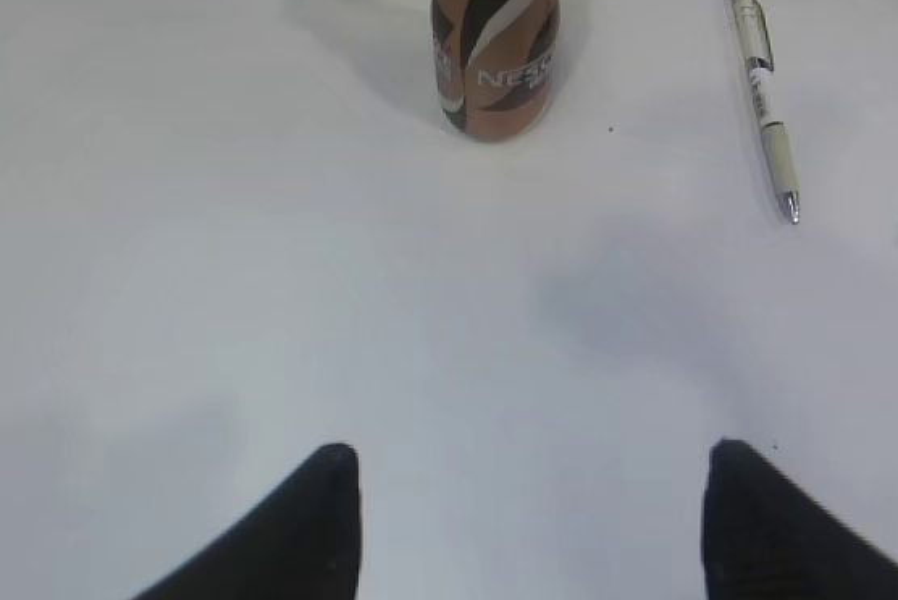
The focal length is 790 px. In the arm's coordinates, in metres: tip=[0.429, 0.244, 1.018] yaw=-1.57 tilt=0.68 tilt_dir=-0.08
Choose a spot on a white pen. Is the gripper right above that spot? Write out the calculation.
White pen: pixel (763, 96)
Spot straight below the gripper: (489, 527)
Gap right in the image ~ 0.140 m
Gap up in the image ~ 0.219 m
Image right, in the arm's axes = (cos(yaw), sin(yaw)) = (cos(-1.57), sin(-1.57)) = (0.001, -1.000)
Image up, in the arm's axes = (-sin(yaw), cos(yaw)) = (1.000, 0.001)
Move = gap right * image right + gap up * image up = 0.140 * (0.001, -1.000) + 0.219 * (1.000, 0.001) = (0.219, -0.140) m
New position = tip + move = (0.429, 0.244) + (0.219, -0.140) = (0.648, 0.104) m
Length of the move = sqrt(0.219**2 + (-0.140)**2) = 0.260 m
Lined up (within 0.02 m)? 0.260 >= 0.02, so no
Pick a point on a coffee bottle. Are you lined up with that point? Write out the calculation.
Coffee bottle: pixel (495, 34)
Spot straight below the gripper: (489, 527)
Gap right in the image ~ -0.004 m
Gap up in the image ~ 0.187 m
Image right, in the arm's axes = (cos(yaw), sin(yaw)) = (cos(-1.57), sin(-1.57)) = (0.001, -1.000)
Image up, in the arm's axes = (-sin(yaw), cos(yaw)) = (1.000, 0.001)
Move = gap right * image right + gap up * image up = -0.004 * (0.001, -1.000) + 0.187 * (1.000, 0.001) = (0.187, 0.004) m
New position = tip + move = (0.429, 0.244) + (0.187, 0.004) = (0.616, 0.248) m
Length of the move = sqrt(0.187**2 + 0.004**2) = 0.187 m
Lined up (within 0.02 m)? 0.187 >= 0.02, so no
